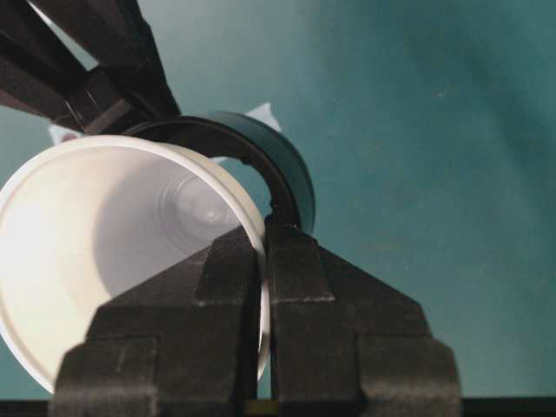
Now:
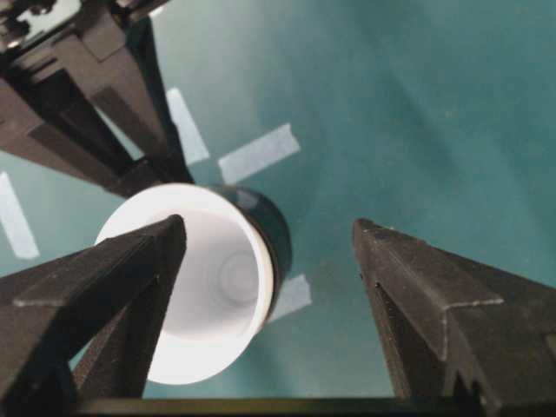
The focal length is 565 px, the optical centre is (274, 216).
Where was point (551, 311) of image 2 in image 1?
on the gripper
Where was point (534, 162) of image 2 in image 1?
[531, 150]
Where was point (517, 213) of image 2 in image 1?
[510, 205]
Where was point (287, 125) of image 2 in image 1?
[267, 104]
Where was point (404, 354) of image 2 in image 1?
on the gripper
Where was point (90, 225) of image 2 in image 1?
hidden
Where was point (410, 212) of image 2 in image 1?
[396, 201]
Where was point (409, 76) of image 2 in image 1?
[400, 53]
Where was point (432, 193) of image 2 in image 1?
[420, 181]
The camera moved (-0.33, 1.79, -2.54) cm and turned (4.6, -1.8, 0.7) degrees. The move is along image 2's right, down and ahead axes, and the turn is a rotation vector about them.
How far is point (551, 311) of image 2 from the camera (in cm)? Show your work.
In image 1: it moves with the camera, so can't triangulate
Estimated depth ≈ 8.5 cm
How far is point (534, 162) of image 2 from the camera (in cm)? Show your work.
In image 1: (531, 150)
Lens distortion: small
With the camera's turn undone = (531, 150) rotated by (-4.6, 1.8, -0.7) degrees = (550, 192)
Parallax in y = 192 - 162 = 30 px
Pixels from centre = 192 - 216 = -24 px
Depth = (focal length × move down - pixels from centre × move ahead) / parallax = (565 × 1.79 - (-24) × (-2.54)) / 30 = (1011.35 - 60.96) / 30 = 950.39 / 30 = 31.7 cm
